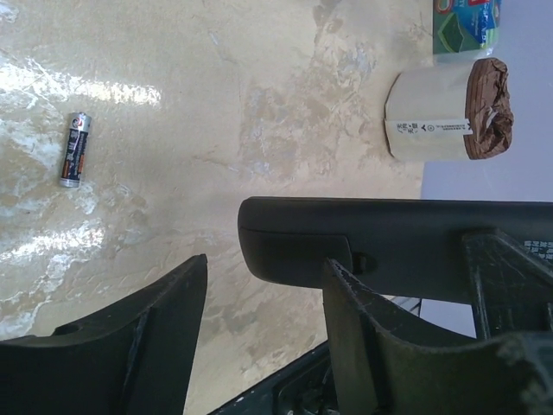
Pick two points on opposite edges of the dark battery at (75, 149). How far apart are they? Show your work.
Real size ≈ 4.3 cm
Edge pixels: (69, 187), (82, 112)
Apparent size = √((82 − 69)² + (187 − 112)²) = 76 px
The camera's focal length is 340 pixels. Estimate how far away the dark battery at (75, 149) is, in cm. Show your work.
Depth = focal length × real size / apparent size = 340 × 4.3 / 76 = 19.2 cm
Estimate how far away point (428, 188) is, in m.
0.60
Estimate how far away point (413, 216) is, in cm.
13.4
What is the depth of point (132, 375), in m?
0.07
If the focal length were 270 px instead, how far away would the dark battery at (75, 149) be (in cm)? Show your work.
Depth = focal length × real size / apparent size = 270 × 4.3 / 76 = 15.3 cm
